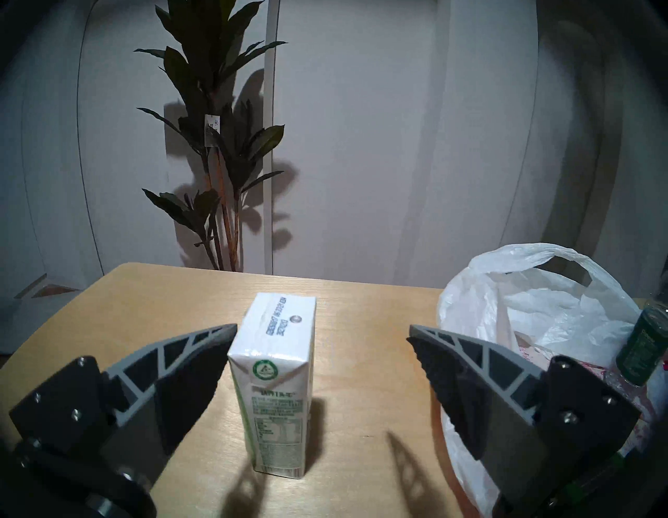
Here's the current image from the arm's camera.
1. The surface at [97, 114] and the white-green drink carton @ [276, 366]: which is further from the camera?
surface at [97, 114]
